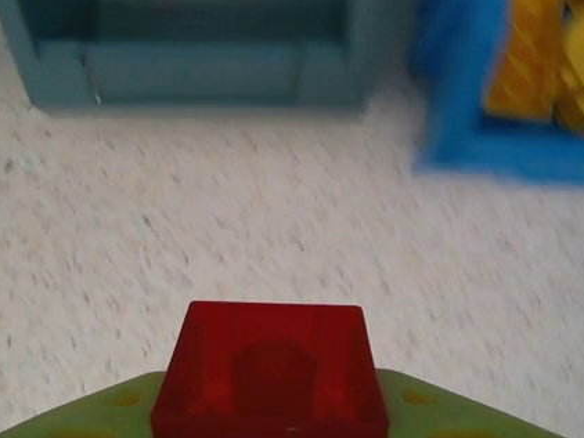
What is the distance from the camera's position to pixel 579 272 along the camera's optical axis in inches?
11.03

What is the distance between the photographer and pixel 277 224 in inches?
11.11

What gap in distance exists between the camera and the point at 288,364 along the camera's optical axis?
87 mm

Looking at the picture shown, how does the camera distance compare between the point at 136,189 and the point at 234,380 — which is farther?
the point at 136,189

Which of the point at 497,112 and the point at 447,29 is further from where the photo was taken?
the point at 497,112

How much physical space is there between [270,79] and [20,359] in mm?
195

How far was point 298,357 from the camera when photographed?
0.288 ft

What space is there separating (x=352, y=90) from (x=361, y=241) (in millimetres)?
84

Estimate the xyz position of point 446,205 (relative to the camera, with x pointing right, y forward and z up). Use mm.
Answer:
(79, 282, 7)

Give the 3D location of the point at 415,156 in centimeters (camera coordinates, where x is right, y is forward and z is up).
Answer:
(6.4, 28.4, 3.2)

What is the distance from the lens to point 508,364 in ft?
0.91

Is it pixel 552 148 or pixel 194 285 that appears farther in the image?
pixel 194 285

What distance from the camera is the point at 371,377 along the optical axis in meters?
0.08

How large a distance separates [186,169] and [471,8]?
16.2 centimetres

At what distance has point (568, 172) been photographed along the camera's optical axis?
0.24 meters

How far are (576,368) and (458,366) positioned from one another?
2.28 inches

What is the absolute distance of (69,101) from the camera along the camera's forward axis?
239 millimetres
